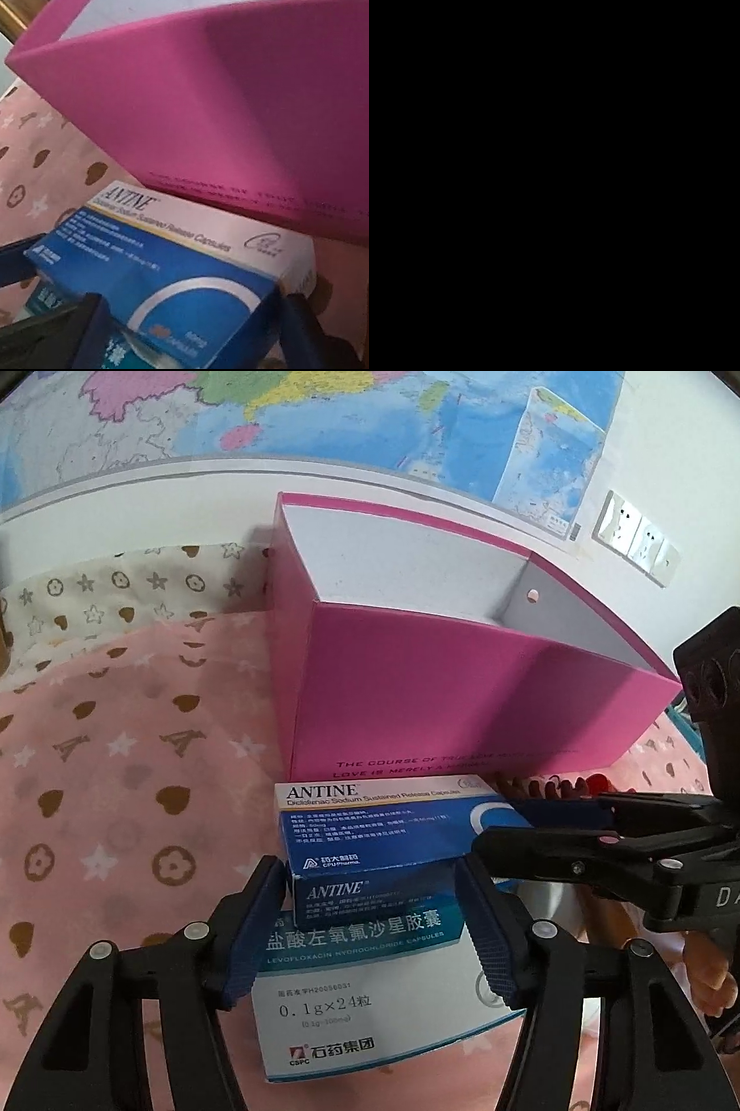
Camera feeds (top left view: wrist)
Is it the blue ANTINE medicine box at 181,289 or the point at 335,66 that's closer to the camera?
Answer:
point at 335,66
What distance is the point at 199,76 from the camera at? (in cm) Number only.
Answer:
9.1
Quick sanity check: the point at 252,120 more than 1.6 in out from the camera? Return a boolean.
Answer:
true
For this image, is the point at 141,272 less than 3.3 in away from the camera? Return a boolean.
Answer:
false
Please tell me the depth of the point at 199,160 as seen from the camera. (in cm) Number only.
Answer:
13.7
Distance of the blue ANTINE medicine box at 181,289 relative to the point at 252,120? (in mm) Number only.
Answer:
56
